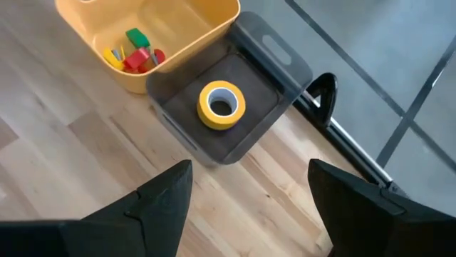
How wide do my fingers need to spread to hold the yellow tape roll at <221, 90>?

2.4 inches

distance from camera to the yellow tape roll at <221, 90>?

12.1 inches

